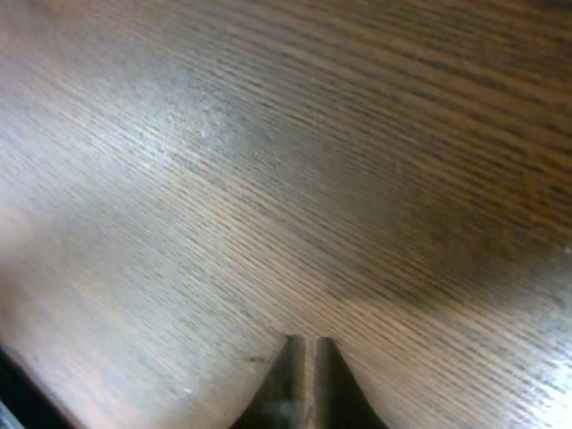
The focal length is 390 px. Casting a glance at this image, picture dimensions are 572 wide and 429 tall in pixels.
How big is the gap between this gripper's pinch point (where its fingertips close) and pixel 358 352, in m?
0.023

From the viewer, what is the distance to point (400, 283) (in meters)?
0.096

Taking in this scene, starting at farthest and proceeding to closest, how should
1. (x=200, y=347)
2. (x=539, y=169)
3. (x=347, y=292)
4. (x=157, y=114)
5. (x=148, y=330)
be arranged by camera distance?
(x=148, y=330), (x=200, y=347), (x=157, y=114), (x=347, y=292), (x=539, y=169)

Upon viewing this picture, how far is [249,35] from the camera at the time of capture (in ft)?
0.329

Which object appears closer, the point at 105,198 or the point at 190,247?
the point at 190,247

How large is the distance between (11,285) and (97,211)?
0.141 meters

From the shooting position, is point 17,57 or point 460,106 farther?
point 17,57

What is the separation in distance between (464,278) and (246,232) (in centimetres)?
6.5

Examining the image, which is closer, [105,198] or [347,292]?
[347,292]

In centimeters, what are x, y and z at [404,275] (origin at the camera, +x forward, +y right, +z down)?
(9.5, 3.0, 1.5)

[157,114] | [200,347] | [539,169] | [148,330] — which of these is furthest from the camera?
[148,330]

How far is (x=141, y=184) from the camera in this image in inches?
5.77

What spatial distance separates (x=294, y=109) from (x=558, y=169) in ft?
0.198

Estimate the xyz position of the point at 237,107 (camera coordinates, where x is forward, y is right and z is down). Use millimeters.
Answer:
(110, -13, -30)

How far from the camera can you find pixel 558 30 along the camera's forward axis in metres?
0.063

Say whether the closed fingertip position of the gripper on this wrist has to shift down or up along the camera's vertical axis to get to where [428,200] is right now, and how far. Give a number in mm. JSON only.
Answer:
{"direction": "up", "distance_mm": 38}

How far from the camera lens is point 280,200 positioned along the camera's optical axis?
11.1 cm

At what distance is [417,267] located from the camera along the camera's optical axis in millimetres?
92

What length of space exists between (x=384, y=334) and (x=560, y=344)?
0.135 feet

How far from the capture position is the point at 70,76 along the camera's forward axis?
0.152 metres

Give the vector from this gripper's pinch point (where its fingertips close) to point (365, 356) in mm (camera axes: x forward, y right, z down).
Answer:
(15, 16, 6)

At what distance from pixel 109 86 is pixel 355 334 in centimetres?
11.8

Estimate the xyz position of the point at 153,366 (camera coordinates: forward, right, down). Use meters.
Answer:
(0.186, -0.062, 0.071)

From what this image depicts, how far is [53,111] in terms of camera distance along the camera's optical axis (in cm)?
16.7

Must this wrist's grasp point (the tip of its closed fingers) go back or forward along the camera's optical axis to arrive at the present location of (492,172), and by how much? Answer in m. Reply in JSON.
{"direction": "back", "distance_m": 0.018}

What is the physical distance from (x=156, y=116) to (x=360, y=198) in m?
0.076

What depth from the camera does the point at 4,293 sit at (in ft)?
0.908
